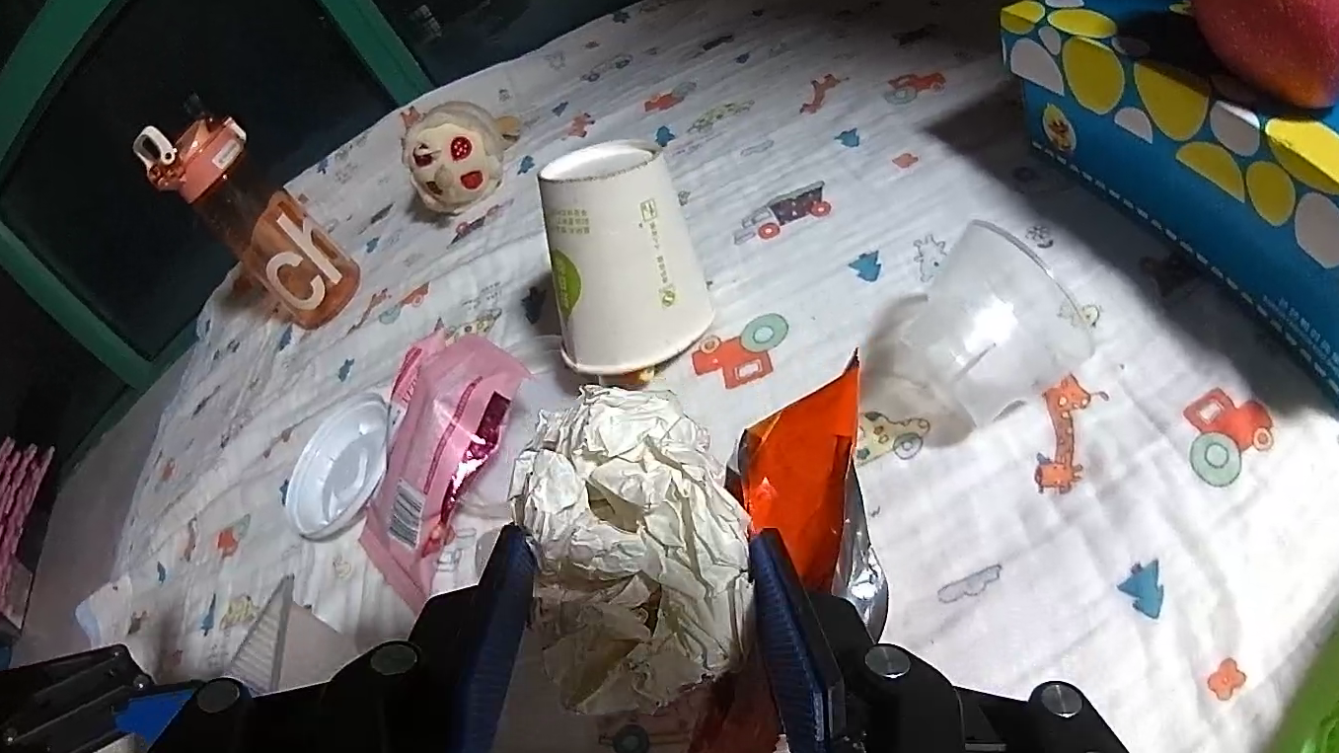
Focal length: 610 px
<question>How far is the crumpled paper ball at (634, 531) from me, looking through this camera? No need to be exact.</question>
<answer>12 centimetres</answer>
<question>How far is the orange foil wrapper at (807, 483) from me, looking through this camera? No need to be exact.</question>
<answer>14 centimetres</answer>
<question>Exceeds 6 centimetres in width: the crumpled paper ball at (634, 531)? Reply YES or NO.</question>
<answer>NO</answer>
